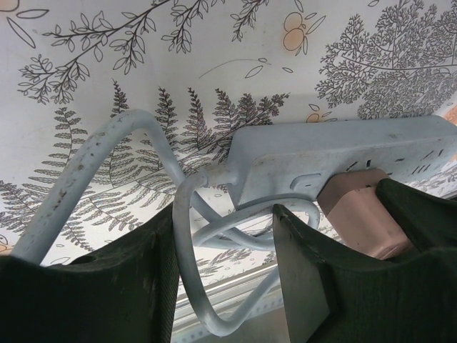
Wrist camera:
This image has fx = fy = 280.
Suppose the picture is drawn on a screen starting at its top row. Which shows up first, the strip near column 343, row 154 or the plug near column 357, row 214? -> the strip
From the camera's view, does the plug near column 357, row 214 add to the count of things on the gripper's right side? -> yes
